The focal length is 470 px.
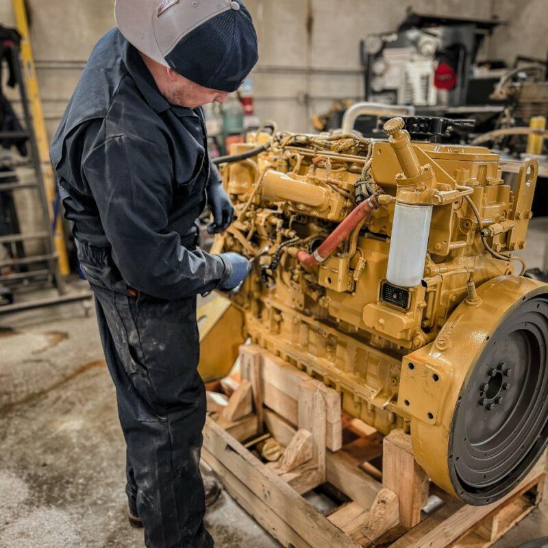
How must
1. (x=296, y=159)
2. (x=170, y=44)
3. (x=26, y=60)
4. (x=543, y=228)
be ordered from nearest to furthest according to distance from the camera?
(x=170, y=44)
(x=296, y=159)
(x=26, y=60)
(x=543, y=228)

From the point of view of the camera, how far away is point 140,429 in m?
1.64

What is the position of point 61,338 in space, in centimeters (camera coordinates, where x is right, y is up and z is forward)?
(-175, -53, 389)

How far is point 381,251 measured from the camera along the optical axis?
1.71m

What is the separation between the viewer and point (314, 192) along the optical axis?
5.74ft

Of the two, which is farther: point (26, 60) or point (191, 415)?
point (26, 60)

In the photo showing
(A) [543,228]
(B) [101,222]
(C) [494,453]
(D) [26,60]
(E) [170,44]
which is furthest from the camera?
(A) [543,228]

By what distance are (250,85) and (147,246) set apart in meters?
6.12

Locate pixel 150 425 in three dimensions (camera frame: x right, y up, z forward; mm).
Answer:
(-421, -514, 1610)

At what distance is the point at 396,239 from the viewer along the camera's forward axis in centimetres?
141

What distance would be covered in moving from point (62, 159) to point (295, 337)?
51.6 inches

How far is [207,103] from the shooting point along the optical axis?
4.83ft

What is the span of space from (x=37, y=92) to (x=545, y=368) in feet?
18.5

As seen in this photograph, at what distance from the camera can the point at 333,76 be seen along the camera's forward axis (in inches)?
316

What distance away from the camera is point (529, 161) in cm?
166

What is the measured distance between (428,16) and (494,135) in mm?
5545

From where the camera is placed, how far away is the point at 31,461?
8.11 ft

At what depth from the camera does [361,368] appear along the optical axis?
6.42 ft

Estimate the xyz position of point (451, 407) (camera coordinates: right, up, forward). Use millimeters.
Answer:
(536, -404, 1434)

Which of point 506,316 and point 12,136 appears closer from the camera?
point 506,316

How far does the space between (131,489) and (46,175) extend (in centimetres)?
463

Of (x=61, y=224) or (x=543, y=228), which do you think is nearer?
(x=61, y=224)

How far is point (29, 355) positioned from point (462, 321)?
3.24 meters
